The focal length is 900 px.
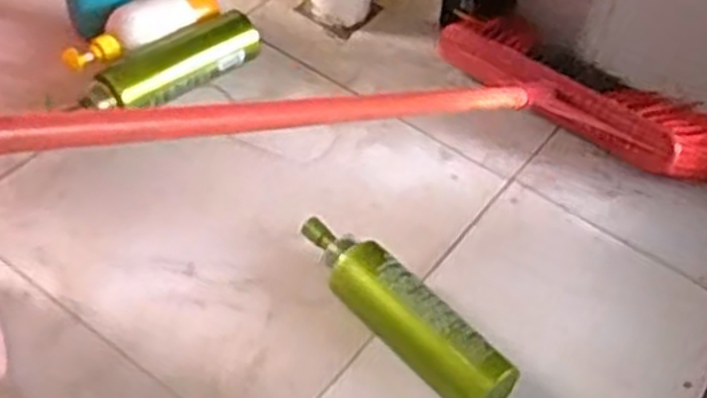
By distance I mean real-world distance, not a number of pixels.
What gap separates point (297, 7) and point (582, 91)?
1.309ft

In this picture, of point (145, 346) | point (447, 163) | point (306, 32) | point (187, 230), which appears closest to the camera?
point (145, 346)

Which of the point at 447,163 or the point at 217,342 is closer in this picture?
the point at 217,342

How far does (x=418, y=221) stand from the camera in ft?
3.07

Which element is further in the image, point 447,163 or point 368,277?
point 447,163

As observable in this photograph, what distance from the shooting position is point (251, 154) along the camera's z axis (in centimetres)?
97.9

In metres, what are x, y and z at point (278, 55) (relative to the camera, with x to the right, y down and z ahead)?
(-0.091, -0.175, 1.096)

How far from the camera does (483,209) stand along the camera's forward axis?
951 mm

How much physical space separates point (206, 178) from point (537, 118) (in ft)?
1.26

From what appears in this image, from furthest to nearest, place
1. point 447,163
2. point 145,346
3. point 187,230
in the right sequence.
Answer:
point 447,163, point 187,230, point 145,346

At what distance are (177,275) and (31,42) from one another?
0.42m

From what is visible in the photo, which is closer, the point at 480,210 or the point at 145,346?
the point at 145,346

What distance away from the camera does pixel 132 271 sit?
0.87 metres

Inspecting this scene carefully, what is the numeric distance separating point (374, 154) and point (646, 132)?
29.1 cm

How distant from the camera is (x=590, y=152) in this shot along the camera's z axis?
3.301 ft

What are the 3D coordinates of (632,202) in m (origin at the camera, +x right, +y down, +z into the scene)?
(0.300, 0.004, 0.962)

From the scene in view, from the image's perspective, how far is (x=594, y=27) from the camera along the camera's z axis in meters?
1.03

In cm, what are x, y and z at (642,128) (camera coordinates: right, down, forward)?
(30.0, -7.3, 92.5)

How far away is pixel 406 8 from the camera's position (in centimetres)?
116.8

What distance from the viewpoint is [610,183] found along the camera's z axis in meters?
0.97

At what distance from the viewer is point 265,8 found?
116.1 centimetres

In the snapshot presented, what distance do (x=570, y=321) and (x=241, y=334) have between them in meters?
0.31

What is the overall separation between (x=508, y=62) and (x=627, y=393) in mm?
390
